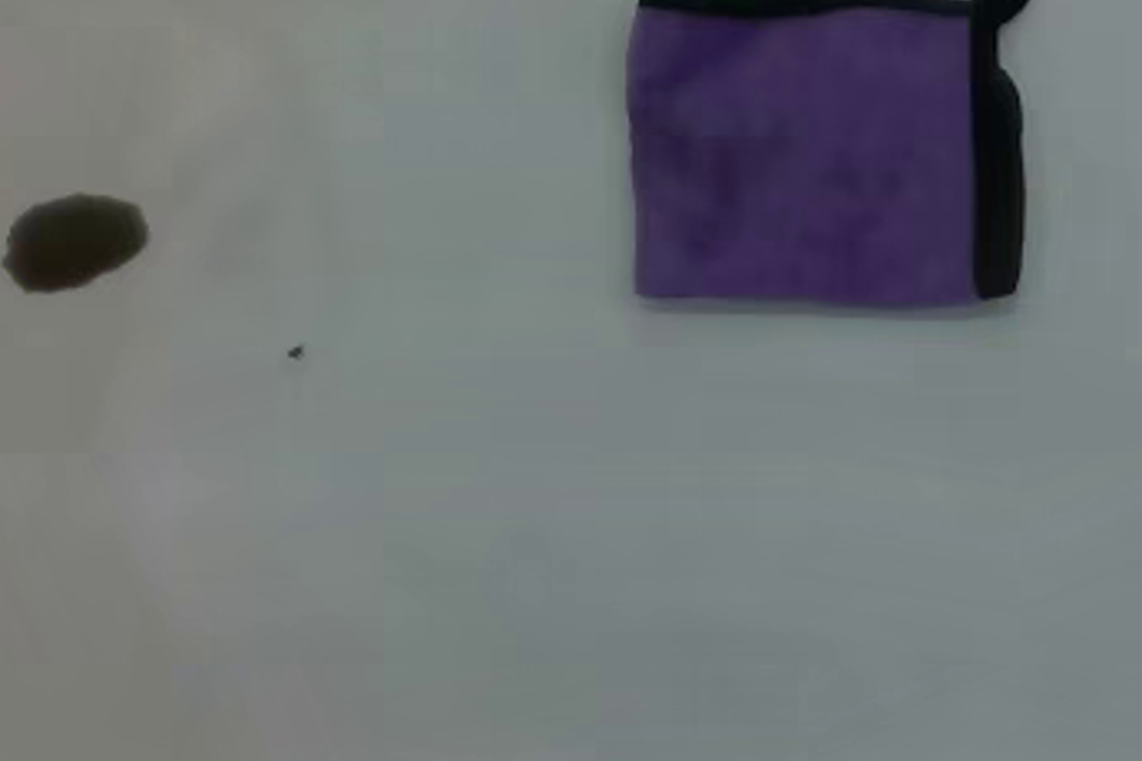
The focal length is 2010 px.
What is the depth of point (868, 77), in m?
0.612
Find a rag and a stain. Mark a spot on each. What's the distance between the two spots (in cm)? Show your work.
Rag: pixel (809, 153), depth ≈ 60.2 cm
Stain: pixel (74, 243), depth ≈ 60.5 cm
Offset in the image plane ≈ 22.1 cm
Depth offset = 60.5 − 60.2 = 0.3 cm
Distance = √(offset in the image plane² + depth offset²) = √(22.1² + 0.3²) = 22.1 cm
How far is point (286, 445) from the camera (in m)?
0.565
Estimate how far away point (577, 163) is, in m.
0.609
